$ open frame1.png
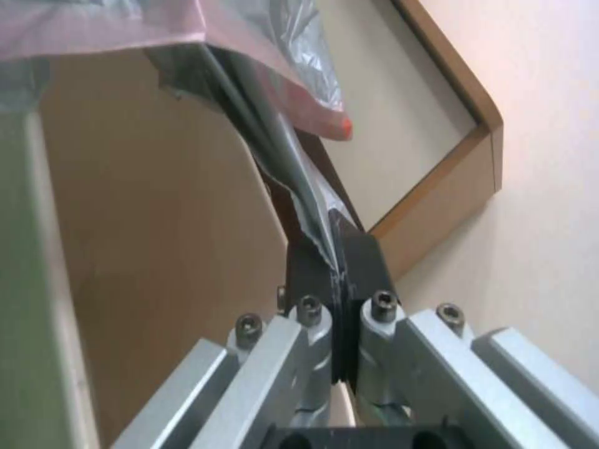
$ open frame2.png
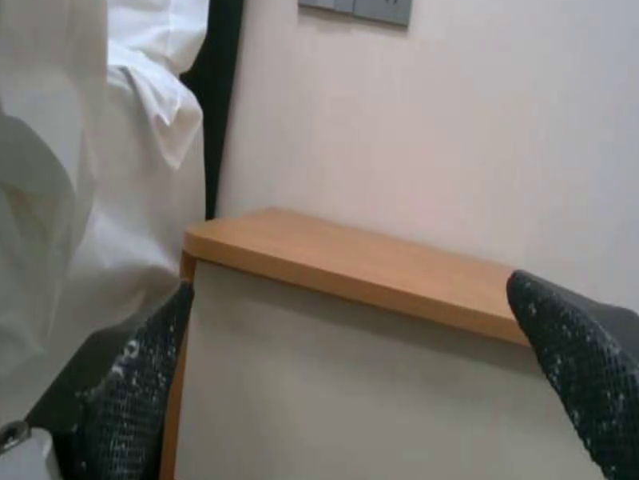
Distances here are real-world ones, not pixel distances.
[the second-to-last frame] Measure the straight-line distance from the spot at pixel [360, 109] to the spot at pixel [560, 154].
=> Just about 40.2 centimeters.
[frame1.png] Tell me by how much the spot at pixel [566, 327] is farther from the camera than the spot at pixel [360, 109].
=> Around 11.9 centimeters deeper.
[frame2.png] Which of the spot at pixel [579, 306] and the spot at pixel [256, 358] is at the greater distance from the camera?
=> The spot at pixel [256, 358] sits farther back.
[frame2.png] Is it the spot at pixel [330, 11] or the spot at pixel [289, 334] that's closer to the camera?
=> The nearer one is the spot at pixel [289, 334].
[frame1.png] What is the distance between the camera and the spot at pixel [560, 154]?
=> 51.8 centimeters, roughly.
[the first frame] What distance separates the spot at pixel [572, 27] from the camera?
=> Depth: 51.8 centimeters.
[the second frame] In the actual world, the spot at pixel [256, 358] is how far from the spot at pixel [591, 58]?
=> About 57.7 centimeters.
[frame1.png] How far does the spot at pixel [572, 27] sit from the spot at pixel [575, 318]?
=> It comes to 37.7 centimeters.
